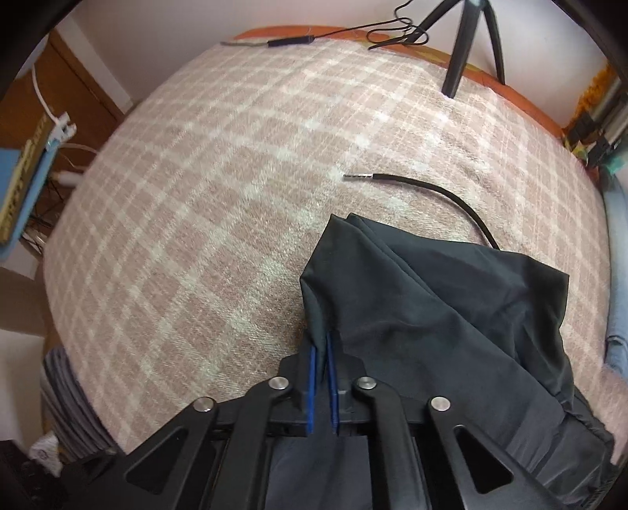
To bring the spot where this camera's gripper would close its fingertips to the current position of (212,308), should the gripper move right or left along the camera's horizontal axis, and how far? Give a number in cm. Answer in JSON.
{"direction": "left", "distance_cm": 6.4}

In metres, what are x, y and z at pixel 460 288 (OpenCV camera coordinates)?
(0.079, 0.009, 0.118)

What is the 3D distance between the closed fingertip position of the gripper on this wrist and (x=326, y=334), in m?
0.017

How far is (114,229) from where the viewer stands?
0.552ft

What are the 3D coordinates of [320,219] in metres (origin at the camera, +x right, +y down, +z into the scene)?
(0.002, -0.030, 0.141)

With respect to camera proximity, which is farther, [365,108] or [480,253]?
[365,108]

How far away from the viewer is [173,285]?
0.143 m

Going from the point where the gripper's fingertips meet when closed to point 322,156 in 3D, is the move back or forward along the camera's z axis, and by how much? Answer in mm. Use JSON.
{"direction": "forward", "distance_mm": 24}

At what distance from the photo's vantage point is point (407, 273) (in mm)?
121

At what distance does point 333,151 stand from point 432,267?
3.93 inches

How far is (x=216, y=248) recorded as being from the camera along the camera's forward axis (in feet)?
0.476

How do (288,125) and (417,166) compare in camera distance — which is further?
(288,125)

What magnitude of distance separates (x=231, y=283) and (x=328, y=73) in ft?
0.713

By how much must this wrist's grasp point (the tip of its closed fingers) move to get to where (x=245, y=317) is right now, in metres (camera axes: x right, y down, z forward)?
(-0.041, -0.011, 0.003)

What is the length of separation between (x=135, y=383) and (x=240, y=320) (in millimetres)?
107

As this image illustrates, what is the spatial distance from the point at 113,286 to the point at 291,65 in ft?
0.931

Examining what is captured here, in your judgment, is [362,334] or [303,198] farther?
[303,198]

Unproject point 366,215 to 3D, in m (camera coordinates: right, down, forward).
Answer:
(0.029, -0.033, 0.138)

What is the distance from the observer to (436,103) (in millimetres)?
158

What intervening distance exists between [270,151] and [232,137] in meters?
0.045

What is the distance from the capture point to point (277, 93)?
0.181m

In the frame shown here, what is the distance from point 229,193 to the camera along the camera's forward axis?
15.5cm

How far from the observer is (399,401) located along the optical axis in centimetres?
6.6

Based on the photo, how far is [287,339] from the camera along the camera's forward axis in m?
0.126

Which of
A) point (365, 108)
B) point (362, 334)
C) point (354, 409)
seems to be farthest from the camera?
point (365, 108)

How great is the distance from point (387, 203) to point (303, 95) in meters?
0.133

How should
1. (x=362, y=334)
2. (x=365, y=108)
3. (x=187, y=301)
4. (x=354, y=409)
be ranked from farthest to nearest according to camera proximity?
(x=365, y=108)
(x=187, y=301)
(x=362, y=334)
(x=354, y=409)
